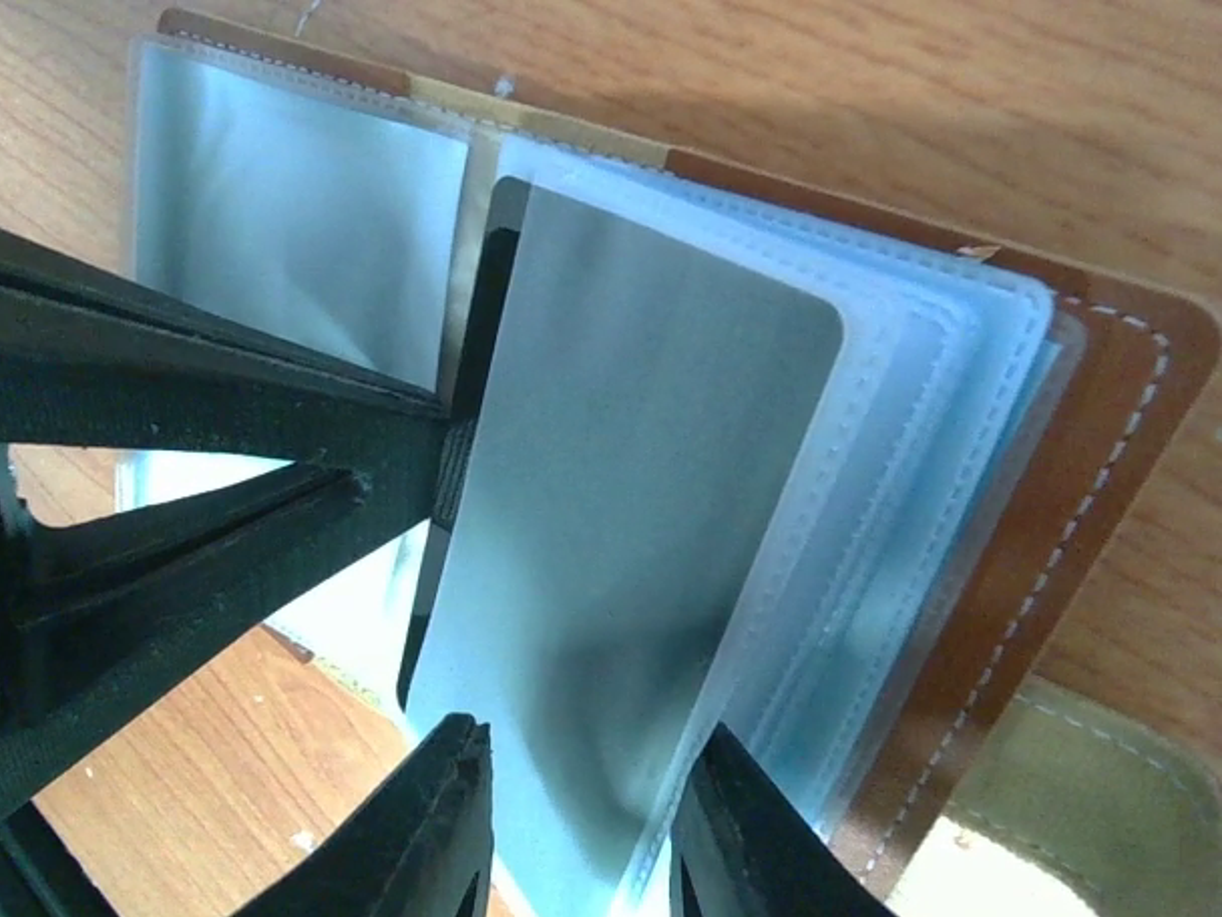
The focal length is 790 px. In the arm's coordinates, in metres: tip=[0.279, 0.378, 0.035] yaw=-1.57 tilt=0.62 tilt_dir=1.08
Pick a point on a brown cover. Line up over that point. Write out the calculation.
Brown cover: at (1148, 360)
Spot straight below the gripper: (621, 721)
Error right in the image ≈ 0.051 m
Error up in the image ≈ 0.047 m
Image right, in the arm's axes = (cos(yaw), sin(yaw)) = (cos(-1.57), sin(-1.57)) = (0.001, -1.000)
Image up, in the arm's axes = (-sin(yaw), cos(yaw)) = (1.000, 0.001)
Move = error right * image right + error up * image up = 0.051 * (0.001, -1.000) + 0.047 * (1.000, 0.001) = (0.047, -0.051) m
Target = tip + move = (0.279, 0.378) + (0.047, -0.051) = (0.326, 0.327) m
Distance to move = sqrt(0.047^2 + (-0.051)^2) = 0.069 m
Lined up already (within 0.02 m)? 0.069 >= 0.02, so no
